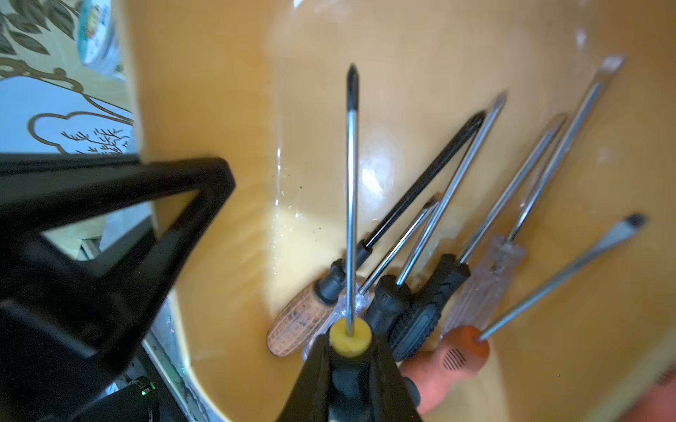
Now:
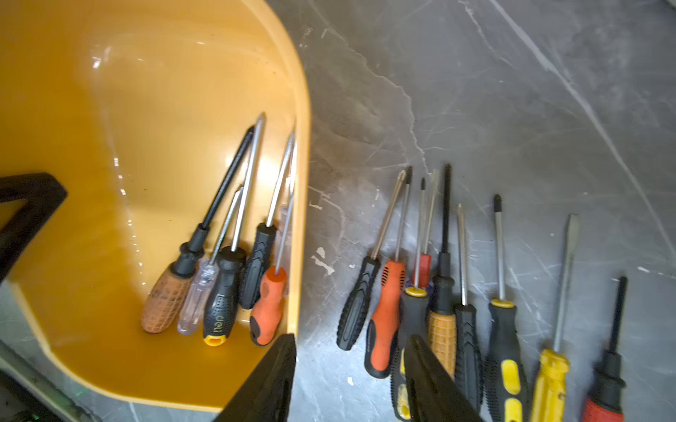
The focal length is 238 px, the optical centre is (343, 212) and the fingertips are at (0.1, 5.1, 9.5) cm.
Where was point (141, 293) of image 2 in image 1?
[270, 304]
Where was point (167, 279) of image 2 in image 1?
[311, 303]
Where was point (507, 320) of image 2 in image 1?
out of view
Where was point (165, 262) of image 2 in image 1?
[303, 276]
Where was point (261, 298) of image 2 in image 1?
[434, 362]
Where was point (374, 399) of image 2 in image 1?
out of view
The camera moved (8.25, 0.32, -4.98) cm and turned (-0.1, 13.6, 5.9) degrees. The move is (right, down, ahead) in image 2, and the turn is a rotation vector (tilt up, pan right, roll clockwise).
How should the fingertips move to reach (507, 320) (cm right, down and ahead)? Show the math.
Same point in image 1: out of view, so can't triangulate
Depth by eye ≈ 16.8 cm
Right of the camera ≈ 11.6 cm
Down from the camera ≈ 7.2 cm
From the fingertips = (right, down, depth) − fingertips = (11.6, 7.2, 16.8) − (0.1, 5.1, 9.5) = (11.5, 2.1, 7.3) cm
Would the fingertips close on that exact spot? no
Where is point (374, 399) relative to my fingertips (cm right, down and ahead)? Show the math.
Same point in image 1: out of view, so can't triangulate
Depth by eye ≈ 20.5 cm
Right of the camera ≈ 2.6 cm
Down from the camera ≈ 15.1 cm
From the fingertips = (right, down, depth) − fingertips = (2.6, 15.1, 20.5) − (0.1, 5.1, 9.5) = (2.5, 10.0, 11.0) cm
Would the fingertips close on that exact spot? no
